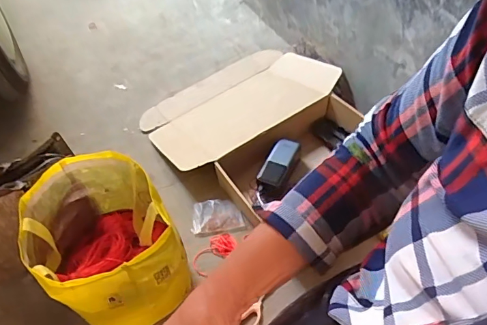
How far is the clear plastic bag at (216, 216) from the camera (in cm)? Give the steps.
Endpoints: (191, 231), (247, 223)
Real span ≈ 12.3 cm
Apparent span = sqrt((247 - 191)^2 + (231 - 223)^2) = 57 px
Focal length ≈ 420 px
Depth = focal length * real span / apparent span = 420 * 12.3 / 57 = 90.6 cm
